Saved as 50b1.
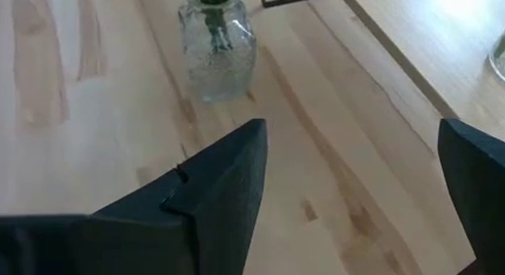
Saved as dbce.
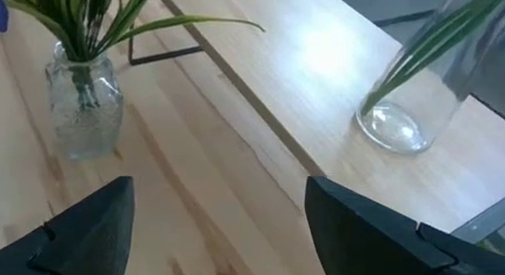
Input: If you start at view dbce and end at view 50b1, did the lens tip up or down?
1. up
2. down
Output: 2.
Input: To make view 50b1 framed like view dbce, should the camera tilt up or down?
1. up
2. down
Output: 1.
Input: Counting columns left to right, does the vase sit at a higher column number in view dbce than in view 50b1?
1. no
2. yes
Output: 1.
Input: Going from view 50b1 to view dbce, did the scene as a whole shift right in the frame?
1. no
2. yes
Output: 1.
